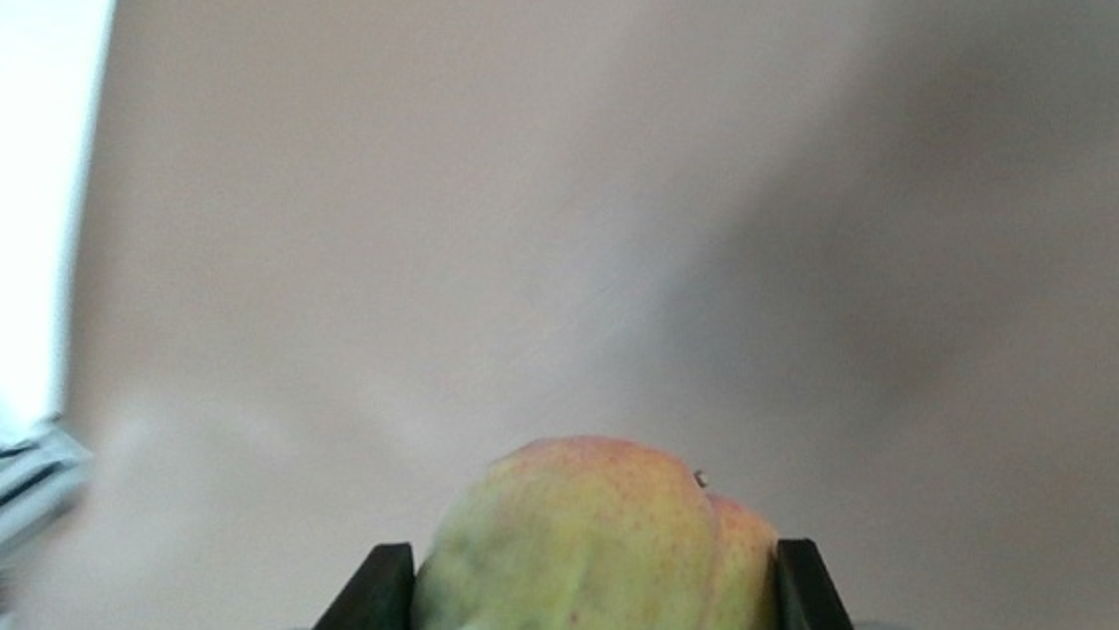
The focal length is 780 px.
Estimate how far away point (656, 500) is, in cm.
13.7
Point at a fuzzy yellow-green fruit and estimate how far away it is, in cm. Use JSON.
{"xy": [594, 596], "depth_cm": 12.2}
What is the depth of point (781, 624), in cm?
14.6
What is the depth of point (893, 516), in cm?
32.4
